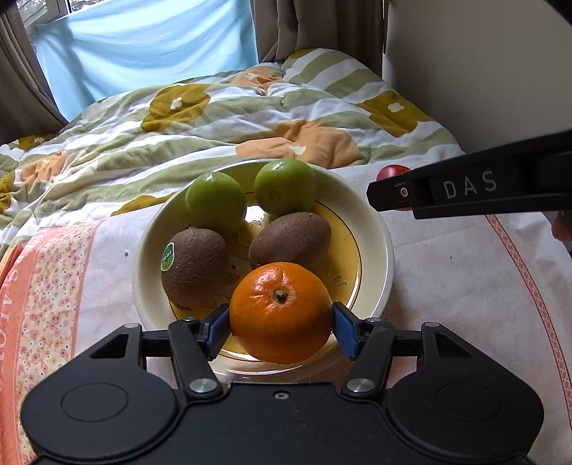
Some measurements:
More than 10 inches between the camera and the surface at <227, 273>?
No
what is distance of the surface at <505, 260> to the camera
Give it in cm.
20.7
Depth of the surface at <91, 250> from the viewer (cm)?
24.6
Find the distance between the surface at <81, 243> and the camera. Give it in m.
0.252
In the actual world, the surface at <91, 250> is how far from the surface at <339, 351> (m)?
0.275
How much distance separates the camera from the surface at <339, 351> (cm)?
14.5
